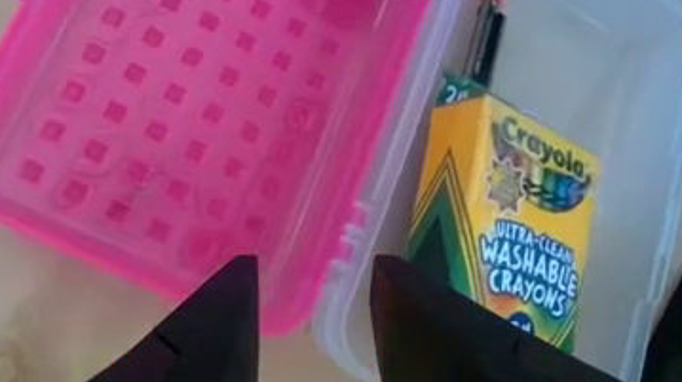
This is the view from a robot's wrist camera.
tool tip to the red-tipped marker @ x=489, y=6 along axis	0.199 meters
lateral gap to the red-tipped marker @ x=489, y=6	right by 0.098 meters
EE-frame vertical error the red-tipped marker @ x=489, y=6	up by 0.035 meters
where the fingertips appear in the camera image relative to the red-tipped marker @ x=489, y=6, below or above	below
